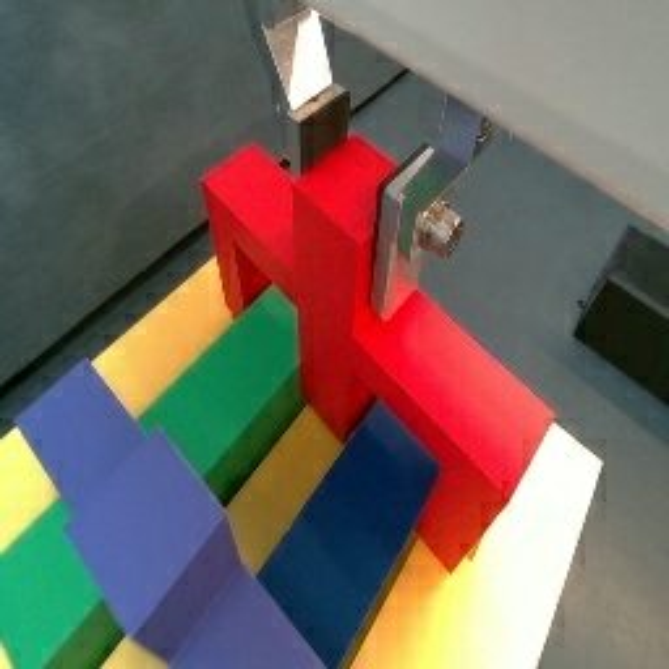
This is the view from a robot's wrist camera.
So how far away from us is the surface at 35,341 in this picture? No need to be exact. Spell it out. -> eleven inches
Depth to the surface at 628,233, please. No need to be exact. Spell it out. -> thirteen inches
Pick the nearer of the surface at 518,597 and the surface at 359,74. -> the surface at 518,597
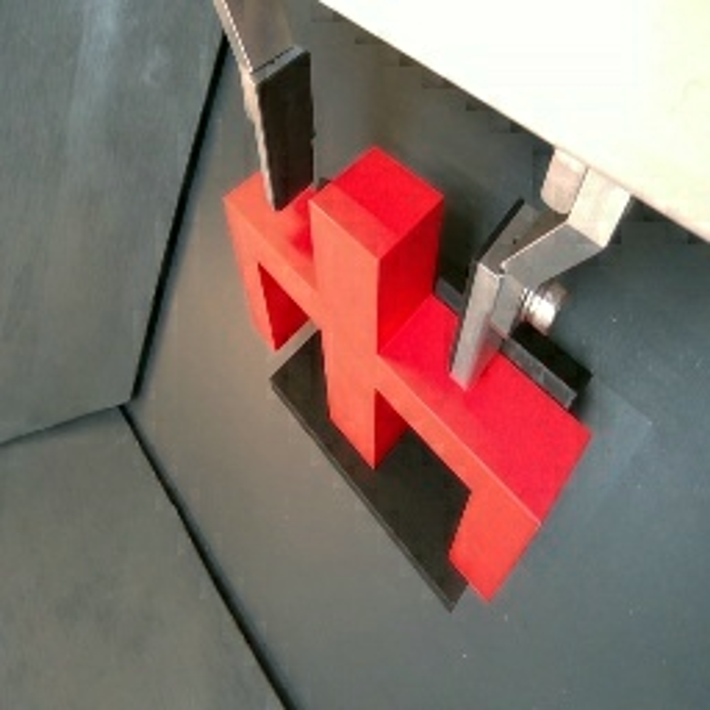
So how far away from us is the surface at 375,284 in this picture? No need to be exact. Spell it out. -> five inches
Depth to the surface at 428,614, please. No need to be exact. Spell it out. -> nine inches
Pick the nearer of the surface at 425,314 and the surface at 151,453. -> the surface at 425,314
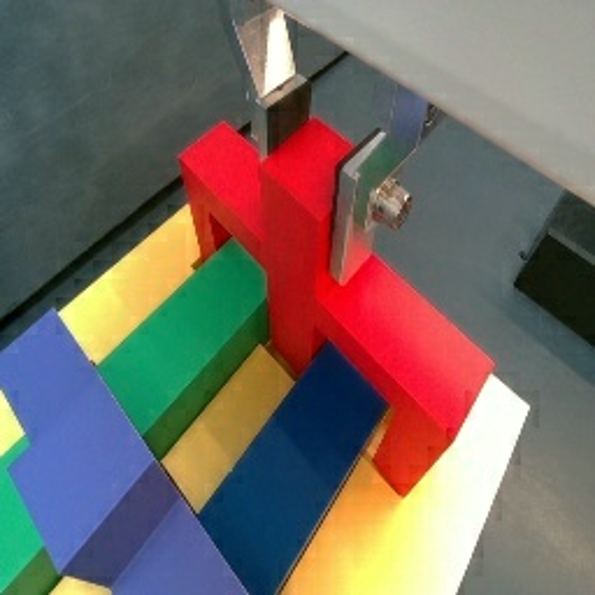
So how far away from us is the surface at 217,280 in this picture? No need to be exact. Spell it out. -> eight inches
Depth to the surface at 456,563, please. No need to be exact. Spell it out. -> six inches
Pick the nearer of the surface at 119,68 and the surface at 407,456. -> the surface at 407,456
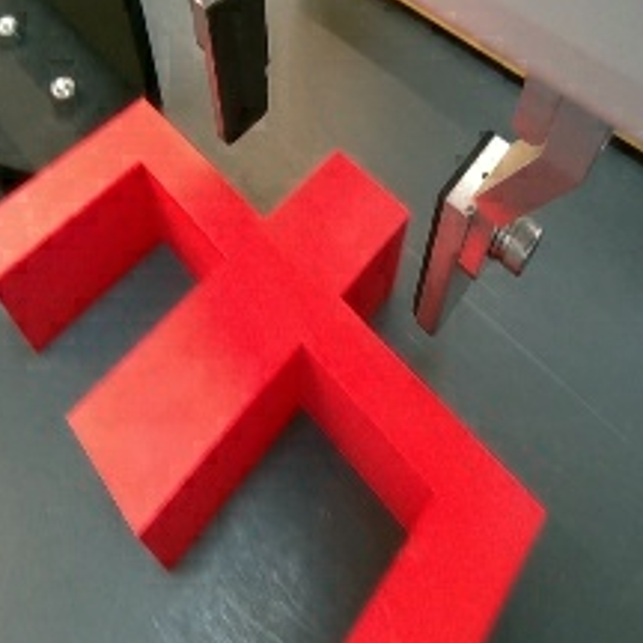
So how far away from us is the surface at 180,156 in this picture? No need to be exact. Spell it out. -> six inches
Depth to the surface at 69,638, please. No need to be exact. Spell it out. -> five inches
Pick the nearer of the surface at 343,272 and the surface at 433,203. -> the surface at 343,272
